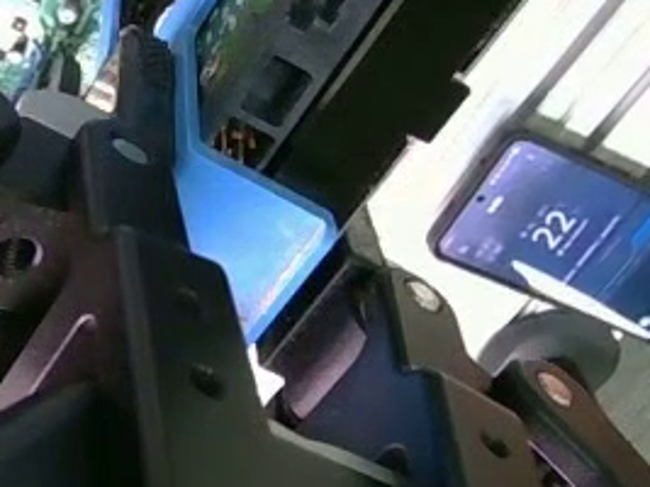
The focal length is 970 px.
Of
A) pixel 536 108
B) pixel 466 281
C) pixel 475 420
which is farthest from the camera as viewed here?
pixel 466 281

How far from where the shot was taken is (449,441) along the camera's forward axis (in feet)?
0.32

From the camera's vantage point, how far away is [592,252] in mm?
522

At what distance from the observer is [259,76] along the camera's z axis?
0.13 meters

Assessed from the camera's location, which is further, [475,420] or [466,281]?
[466,281]

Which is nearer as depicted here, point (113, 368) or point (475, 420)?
point (113, 368)

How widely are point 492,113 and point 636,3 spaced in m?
0.08

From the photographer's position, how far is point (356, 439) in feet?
0.39

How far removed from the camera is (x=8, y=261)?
0.361ft

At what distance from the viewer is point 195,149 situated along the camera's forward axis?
5.08 inches

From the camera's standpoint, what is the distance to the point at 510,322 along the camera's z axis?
1.823ft

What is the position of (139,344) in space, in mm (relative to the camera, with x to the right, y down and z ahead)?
(-16, 9, 81)

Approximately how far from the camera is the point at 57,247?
10.9 centimetres

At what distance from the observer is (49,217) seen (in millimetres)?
109

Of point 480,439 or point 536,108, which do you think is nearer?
point 480,439

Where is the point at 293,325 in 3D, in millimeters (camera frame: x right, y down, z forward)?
(-5, 12, 141)

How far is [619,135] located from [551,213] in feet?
0.16

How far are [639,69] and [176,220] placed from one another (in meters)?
0.42

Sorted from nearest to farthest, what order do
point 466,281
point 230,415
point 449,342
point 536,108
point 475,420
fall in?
point 230,415, point 475,420, point 449,342, point 536,108, point 466,281

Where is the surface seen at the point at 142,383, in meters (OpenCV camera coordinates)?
(-0.015, 0.011, 0.077)

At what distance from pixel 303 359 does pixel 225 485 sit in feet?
0.22

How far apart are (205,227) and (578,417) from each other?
5.2cm

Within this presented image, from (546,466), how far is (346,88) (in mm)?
53
